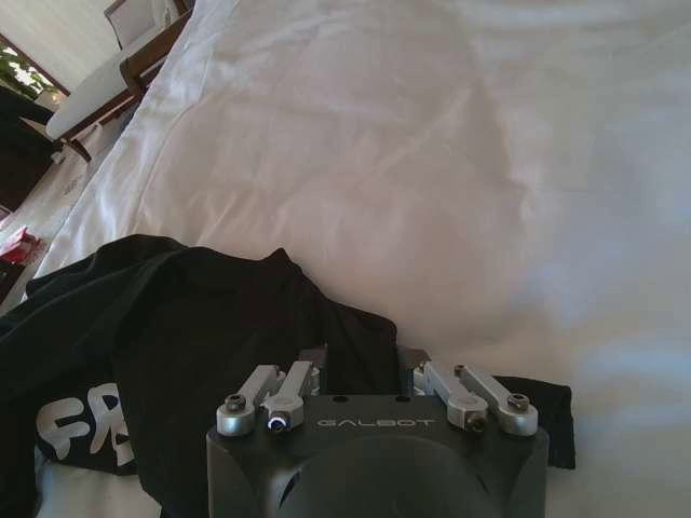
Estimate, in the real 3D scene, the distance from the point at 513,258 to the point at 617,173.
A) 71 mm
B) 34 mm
A) 71 mm
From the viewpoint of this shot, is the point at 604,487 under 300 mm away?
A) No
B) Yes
B) Yes
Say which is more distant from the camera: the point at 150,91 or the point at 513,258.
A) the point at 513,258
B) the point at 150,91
B) the point at 150,91
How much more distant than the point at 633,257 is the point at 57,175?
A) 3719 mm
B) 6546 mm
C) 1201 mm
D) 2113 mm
A) 3719 mm
